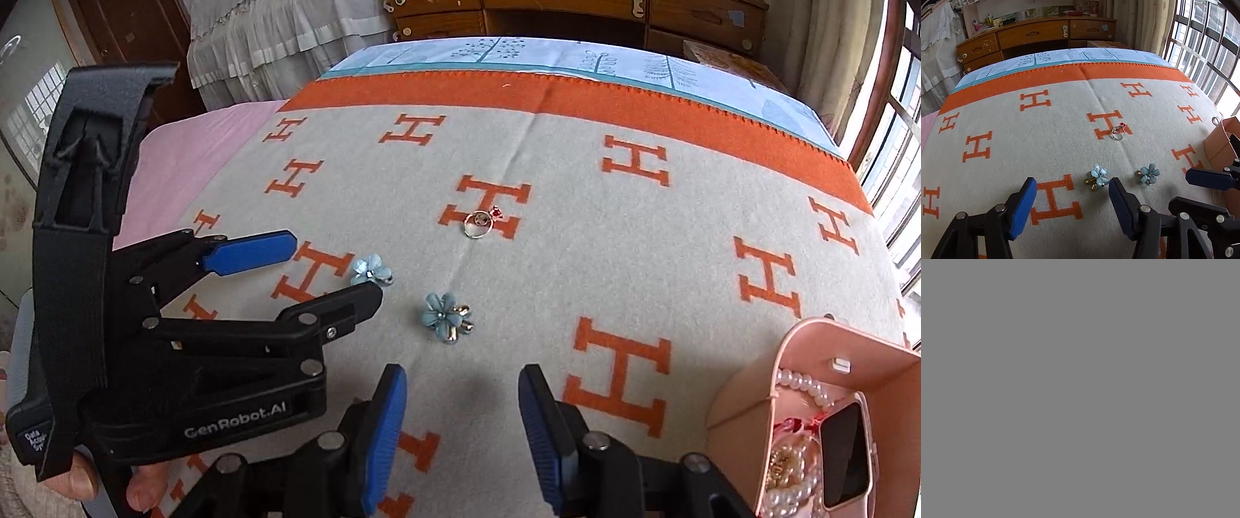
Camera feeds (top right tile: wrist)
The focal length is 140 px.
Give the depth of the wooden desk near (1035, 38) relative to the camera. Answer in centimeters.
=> 80.1 cm
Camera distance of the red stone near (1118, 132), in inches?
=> 6.6 in
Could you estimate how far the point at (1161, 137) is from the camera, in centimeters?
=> 16.6 cm
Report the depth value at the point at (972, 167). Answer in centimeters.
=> 12.9 cm
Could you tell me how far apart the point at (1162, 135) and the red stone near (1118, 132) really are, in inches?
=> 2.5 in
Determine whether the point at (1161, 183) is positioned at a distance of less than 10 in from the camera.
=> Yes
